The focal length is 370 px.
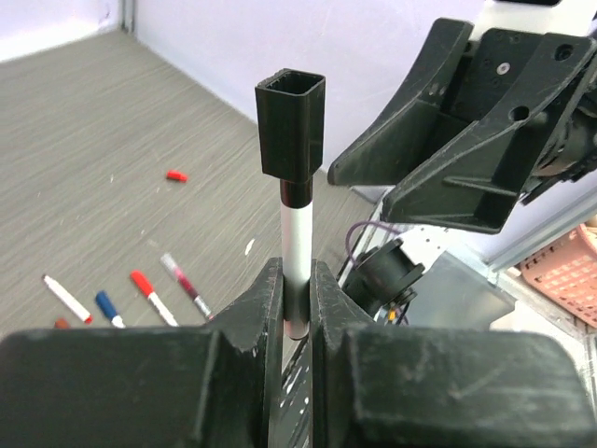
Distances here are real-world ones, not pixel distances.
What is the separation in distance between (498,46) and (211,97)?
2.288 ft

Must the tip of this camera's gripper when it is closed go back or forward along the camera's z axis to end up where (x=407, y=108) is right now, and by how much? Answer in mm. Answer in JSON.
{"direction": "forward", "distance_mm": 55}

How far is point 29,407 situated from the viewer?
0.031m

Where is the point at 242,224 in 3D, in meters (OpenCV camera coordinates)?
(-0.096, -0.002, 0.633)

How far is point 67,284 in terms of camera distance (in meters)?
0.471

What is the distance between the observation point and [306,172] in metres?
0.092

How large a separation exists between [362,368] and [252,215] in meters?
0.622

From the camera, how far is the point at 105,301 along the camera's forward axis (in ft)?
1.535

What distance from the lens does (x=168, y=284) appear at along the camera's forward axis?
20.55 inches

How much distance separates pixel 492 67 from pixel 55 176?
23.34 inches

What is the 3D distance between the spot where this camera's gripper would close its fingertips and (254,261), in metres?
0.455

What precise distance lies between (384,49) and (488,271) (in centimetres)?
51.5

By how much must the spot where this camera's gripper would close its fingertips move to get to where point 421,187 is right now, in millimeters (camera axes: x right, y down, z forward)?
(59, -35, 19)

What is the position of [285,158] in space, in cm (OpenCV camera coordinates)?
(-0.3, -1.6, 8.8)

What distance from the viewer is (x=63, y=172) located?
0.562 meters

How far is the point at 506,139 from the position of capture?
0.175 meters

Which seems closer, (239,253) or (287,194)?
(287,194)

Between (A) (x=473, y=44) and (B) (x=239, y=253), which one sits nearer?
(A) (x=473, y=44)

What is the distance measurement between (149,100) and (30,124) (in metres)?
0.213

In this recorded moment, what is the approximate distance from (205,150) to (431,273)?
0.508 metres

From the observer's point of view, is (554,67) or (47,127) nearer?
(554,67)

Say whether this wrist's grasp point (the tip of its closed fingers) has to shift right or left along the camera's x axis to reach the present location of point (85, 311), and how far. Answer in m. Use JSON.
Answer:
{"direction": "left", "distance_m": 0.265}

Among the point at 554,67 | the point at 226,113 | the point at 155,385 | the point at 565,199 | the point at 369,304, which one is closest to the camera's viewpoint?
the point at 155,385

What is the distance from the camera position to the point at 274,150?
0.287 ft

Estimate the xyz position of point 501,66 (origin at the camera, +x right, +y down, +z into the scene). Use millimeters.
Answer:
(112, -87, 200)

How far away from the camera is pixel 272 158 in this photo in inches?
3.51

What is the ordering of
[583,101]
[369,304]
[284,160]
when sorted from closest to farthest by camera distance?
[284,160]
[583,101]
[369,304]
